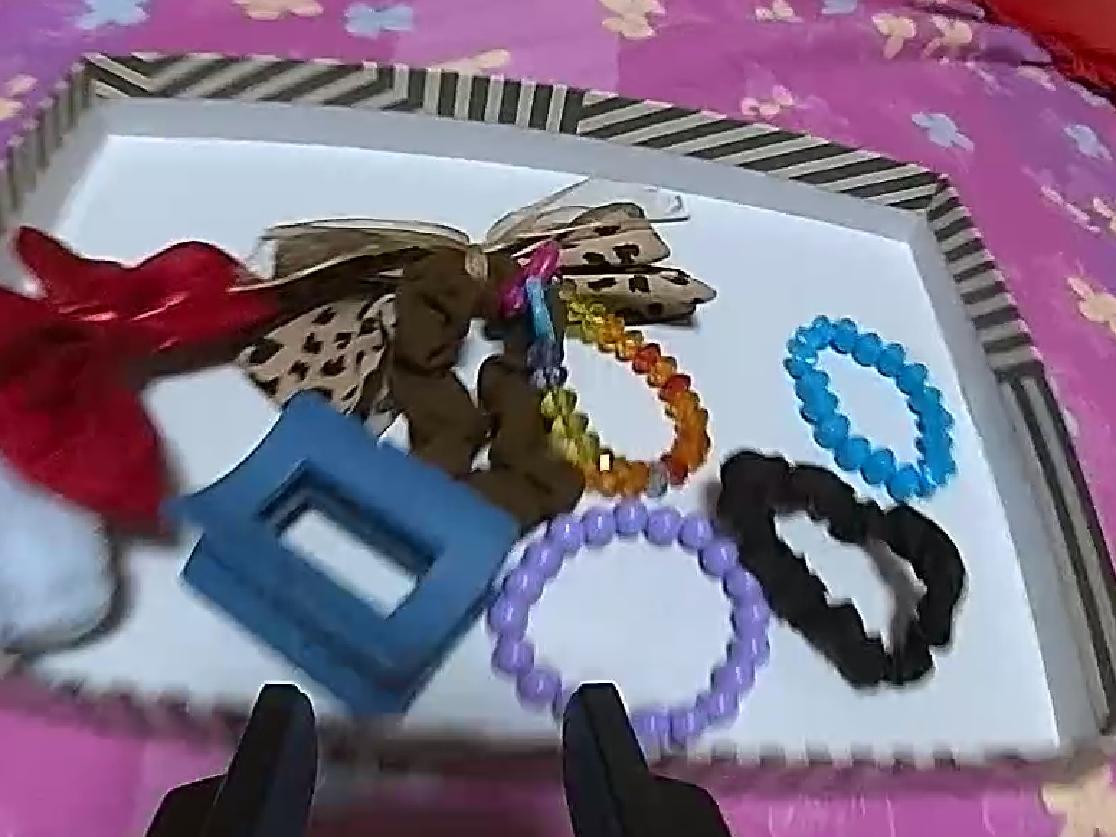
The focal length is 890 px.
Prompt: After rotating the image 360 degrees, is the blue clip on the right or left of the shiny red satin bow?
Response: right

Prompt: Which sits closer to the frame's left border: the shiny red satin bow or the blue clip?
Response: the shiny red satin bow

